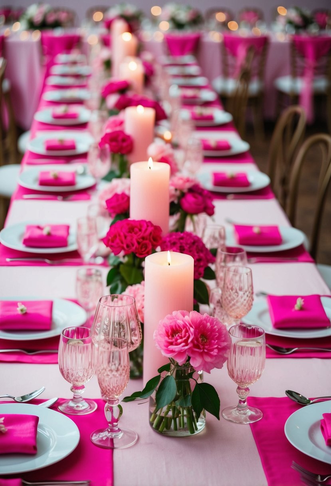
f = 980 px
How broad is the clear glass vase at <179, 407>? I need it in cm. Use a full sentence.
In reality, the clear glass vase at <179, 407> is 9.4 cm wide.
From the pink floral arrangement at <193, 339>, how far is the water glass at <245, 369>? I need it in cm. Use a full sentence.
Measured in 3D, the distance from the pink floral arrangement at <193, 339> to the water glass at <245, 369> is 13.9 cm.
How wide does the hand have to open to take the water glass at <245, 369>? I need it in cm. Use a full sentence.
The estimated width of the water glass at <245, 369> is 5.8 cm.
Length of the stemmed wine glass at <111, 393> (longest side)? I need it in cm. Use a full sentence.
The longest measurement of the stemmed wine glass at <111, 393> is around 17.4 cm.
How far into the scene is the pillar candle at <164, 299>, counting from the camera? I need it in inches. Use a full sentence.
The pillar candle at <164, 299> is at a depth of 63.2 in.
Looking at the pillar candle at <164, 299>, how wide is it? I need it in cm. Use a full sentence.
To fit around the pillar candle at <164, 299>, the fingers should spread 8.0 cm.
